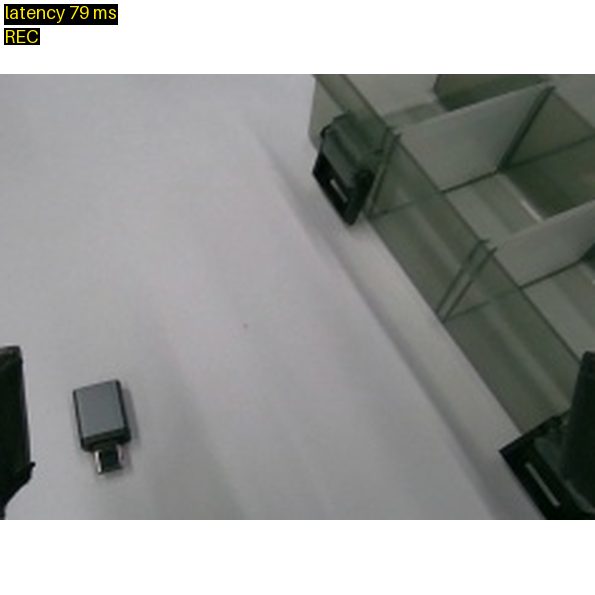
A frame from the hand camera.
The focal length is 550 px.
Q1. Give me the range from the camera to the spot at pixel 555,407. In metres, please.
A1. 0.150

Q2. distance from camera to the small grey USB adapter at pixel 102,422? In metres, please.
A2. 0.153

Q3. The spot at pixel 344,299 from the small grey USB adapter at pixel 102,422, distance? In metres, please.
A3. 0.090

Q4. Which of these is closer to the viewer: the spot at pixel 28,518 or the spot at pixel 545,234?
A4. spot at pixel 28,518

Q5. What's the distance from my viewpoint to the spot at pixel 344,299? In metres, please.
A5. 0.193

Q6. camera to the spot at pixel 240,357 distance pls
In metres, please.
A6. 0.177

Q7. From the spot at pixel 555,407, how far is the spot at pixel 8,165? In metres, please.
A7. 0.209

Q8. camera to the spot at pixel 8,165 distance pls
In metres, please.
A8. 0.210

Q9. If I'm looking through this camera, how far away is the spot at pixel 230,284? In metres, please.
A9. 0.191

